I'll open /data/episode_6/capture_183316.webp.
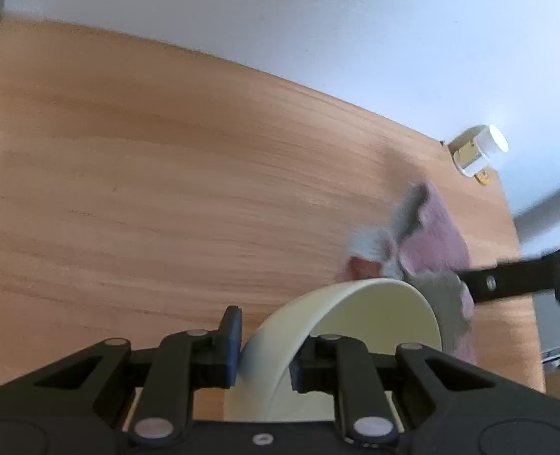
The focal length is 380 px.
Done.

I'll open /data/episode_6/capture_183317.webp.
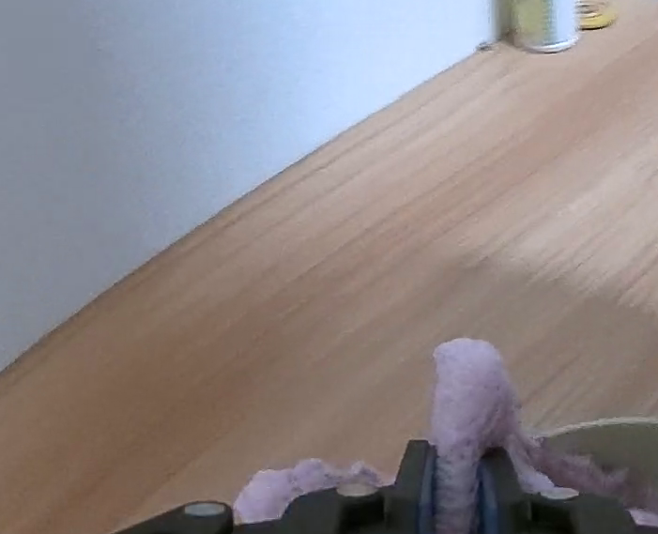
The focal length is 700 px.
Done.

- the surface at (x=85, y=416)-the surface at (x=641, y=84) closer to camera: The surface at (x=85, y=416).
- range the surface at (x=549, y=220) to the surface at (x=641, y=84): 5.1 inches.
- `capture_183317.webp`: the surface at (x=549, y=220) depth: 12.5 inches.
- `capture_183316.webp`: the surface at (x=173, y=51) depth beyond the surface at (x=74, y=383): 9.2 inches.
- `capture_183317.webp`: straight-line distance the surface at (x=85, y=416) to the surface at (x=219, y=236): 4.5 inches.
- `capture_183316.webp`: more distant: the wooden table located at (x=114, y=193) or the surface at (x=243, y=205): The surface at (x=243, y=205).
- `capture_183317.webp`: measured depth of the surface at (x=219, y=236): 14.2 inches.
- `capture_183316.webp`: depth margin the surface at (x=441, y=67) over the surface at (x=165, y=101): 2.5 inches.
